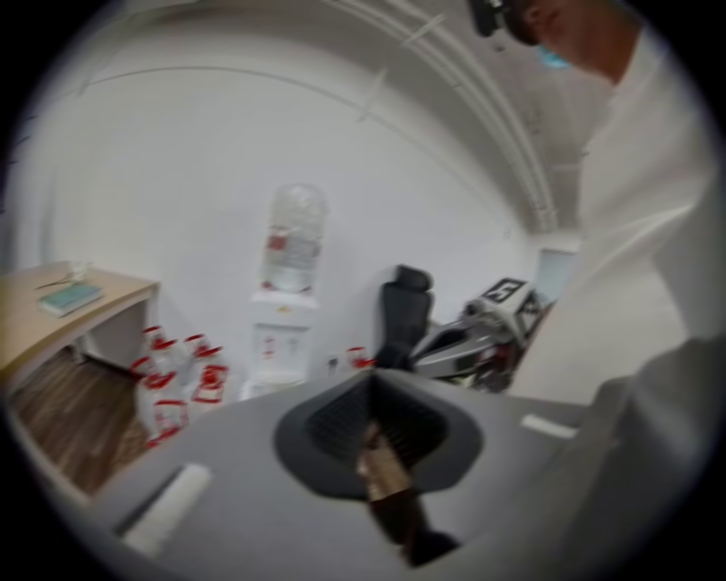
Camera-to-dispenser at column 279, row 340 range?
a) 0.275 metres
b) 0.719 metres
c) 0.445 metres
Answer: b) 0.719 metres
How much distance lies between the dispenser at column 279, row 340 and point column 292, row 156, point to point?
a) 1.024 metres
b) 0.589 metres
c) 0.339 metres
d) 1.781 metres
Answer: a) 1.024 metres
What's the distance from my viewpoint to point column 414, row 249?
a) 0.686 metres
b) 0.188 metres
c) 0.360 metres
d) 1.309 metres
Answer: d) 1.309 metres
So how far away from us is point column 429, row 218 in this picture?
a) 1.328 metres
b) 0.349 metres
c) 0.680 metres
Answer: a) 1.328 metres
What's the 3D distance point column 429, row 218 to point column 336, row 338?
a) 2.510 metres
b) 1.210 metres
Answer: b) 1.210 metres
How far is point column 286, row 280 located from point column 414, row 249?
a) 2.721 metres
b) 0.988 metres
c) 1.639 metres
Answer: b) 0.988 metres
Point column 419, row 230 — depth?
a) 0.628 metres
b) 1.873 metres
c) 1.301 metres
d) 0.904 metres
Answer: c) 1.301 metres
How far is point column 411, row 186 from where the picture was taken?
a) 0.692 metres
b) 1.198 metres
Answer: b) 1.198 metres
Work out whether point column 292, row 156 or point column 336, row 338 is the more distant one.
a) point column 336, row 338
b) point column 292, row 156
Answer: a) point column 336, row 338
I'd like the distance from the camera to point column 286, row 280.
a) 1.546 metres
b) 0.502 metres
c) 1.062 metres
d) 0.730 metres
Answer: d) 0.730 metres
